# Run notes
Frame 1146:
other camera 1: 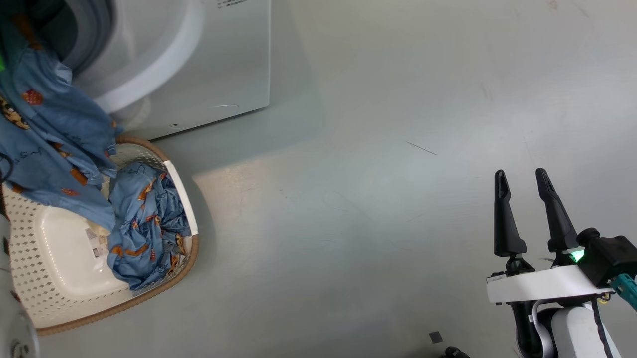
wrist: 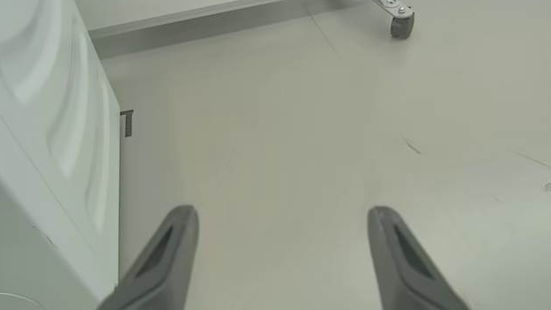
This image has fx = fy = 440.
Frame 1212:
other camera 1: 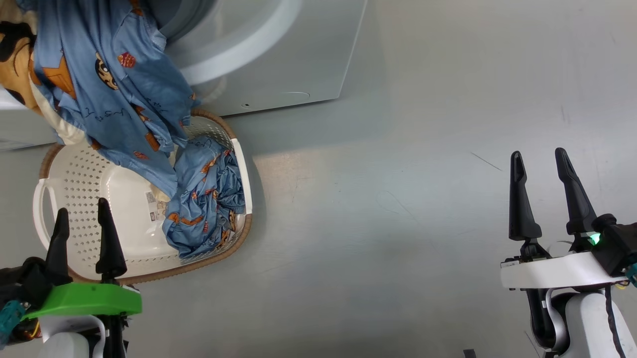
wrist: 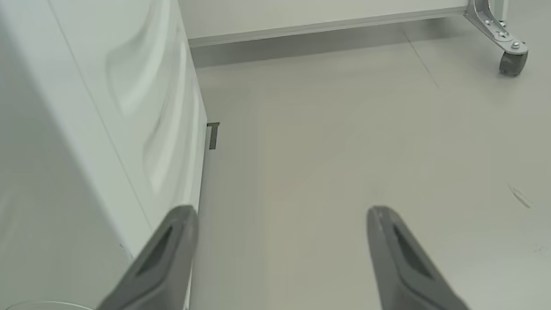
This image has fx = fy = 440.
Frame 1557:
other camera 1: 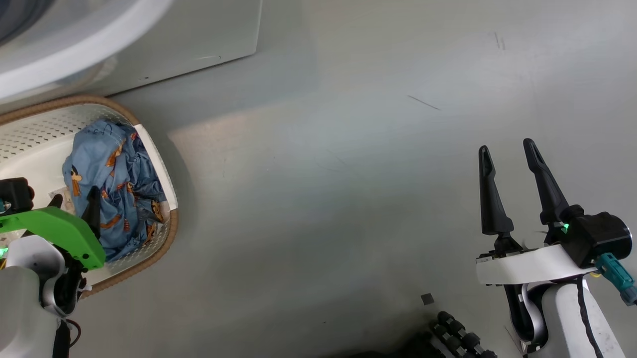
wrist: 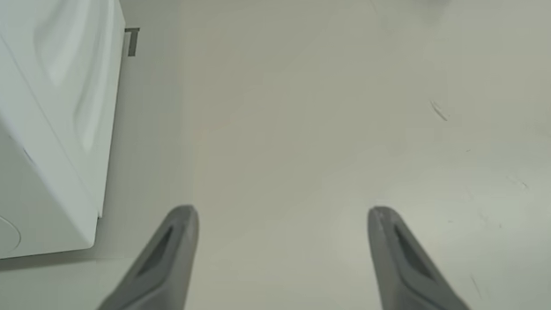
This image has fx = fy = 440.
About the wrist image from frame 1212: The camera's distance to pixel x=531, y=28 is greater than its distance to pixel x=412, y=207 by 436 mm.
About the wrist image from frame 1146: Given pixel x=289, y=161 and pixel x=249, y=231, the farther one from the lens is pixel x=289, y=161.
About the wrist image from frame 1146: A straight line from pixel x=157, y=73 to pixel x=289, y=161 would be 457 mm long.
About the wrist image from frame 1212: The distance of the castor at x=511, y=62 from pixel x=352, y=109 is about 333 mm.
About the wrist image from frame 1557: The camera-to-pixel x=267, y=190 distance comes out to 560 mm.
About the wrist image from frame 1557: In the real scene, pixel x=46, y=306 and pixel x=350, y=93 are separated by 518 mm, point to point.
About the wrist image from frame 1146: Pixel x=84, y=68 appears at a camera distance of 681 mm.
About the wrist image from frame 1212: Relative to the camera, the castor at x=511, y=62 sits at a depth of 893 mm.
